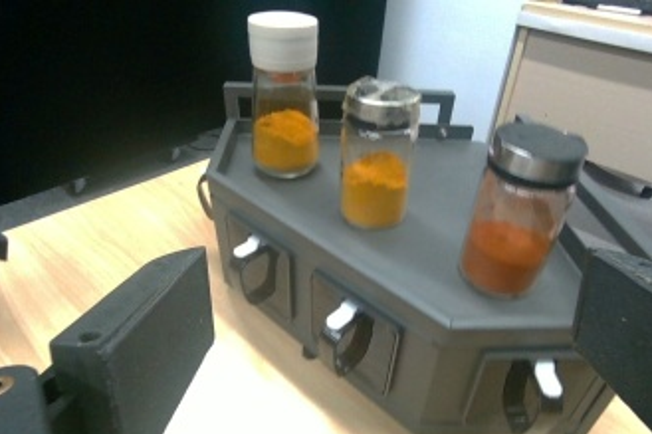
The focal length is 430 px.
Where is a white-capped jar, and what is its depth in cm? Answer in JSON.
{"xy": [282, 30], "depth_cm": 33.1}
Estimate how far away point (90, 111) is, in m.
1.520
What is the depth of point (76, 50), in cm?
139.7
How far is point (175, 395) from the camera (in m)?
0.082
